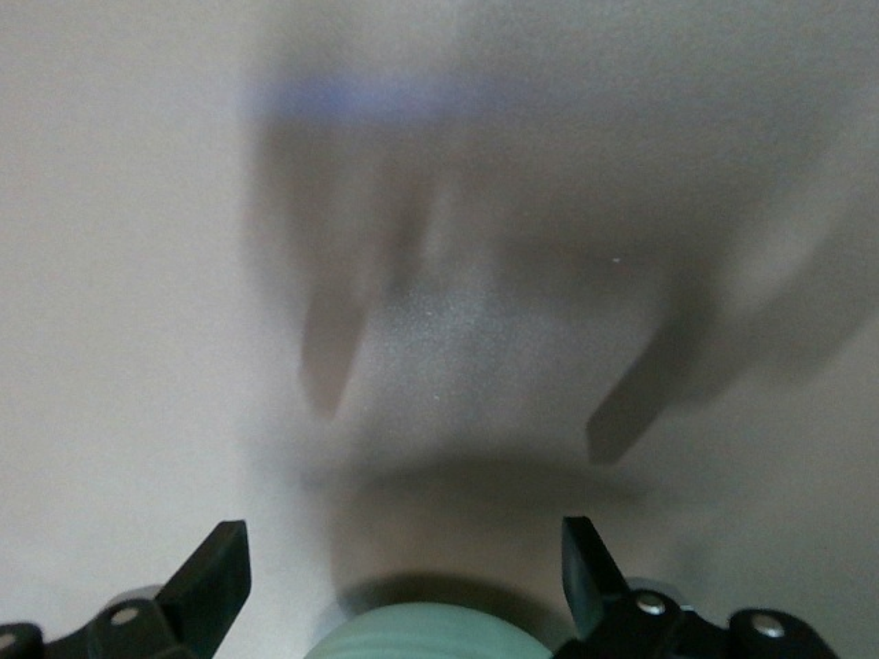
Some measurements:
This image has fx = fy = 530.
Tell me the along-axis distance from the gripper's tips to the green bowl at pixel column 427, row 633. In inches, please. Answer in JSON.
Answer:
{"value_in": 0.6}
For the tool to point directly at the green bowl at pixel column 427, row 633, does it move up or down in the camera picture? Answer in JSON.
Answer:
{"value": "down"}
